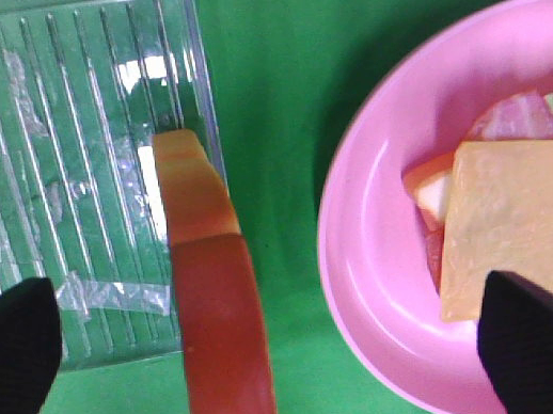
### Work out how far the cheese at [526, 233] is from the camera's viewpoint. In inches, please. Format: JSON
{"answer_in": 9}

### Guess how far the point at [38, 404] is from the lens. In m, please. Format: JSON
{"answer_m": 0.11}

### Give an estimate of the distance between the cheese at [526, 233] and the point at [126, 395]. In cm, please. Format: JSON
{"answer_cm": 21}

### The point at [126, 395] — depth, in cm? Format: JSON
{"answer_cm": 28}

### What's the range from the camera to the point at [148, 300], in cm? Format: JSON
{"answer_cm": 26}

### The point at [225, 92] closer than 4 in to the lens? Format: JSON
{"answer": false}

